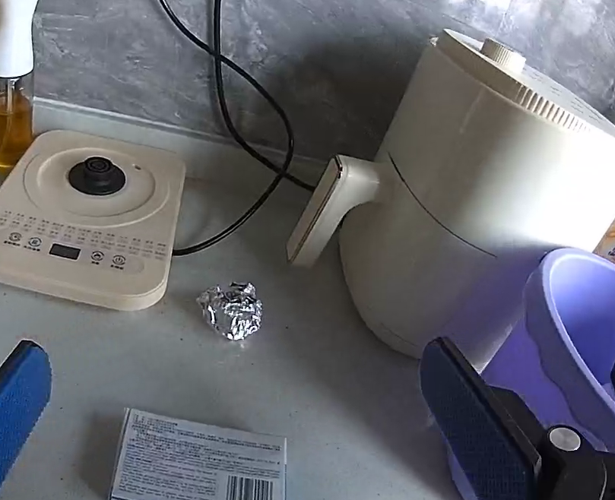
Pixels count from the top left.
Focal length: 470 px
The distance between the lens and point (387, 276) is 39.7 cm.
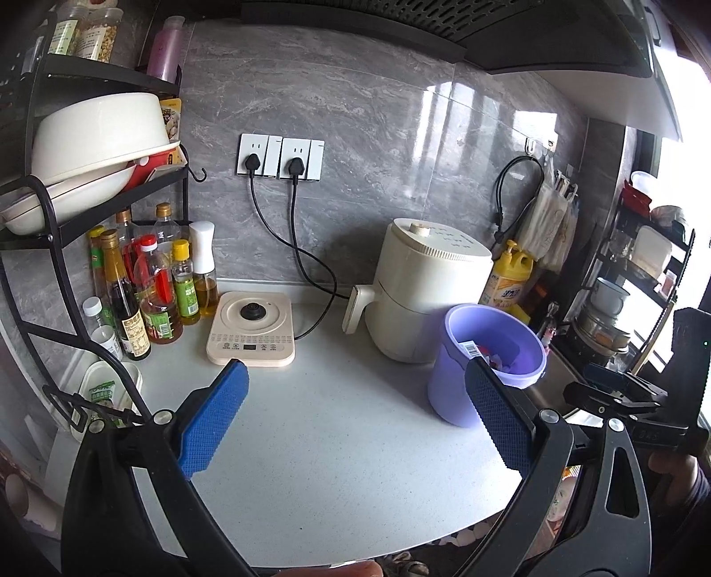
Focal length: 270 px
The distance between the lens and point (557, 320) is 73.8 cm.
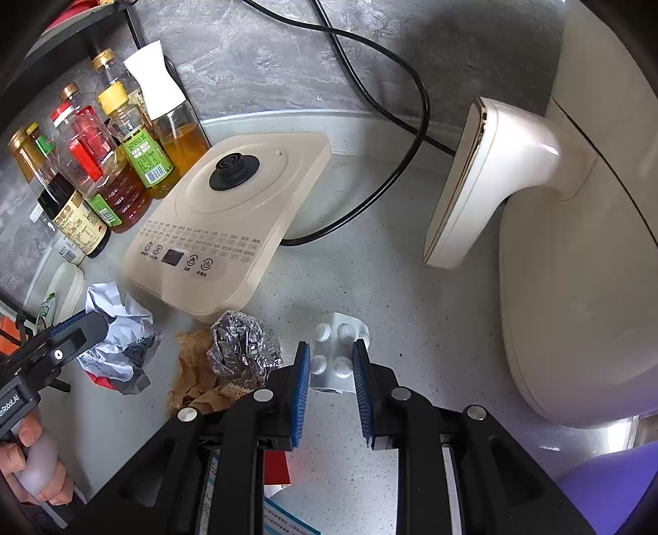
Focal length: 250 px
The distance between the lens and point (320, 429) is 13.8 cm.
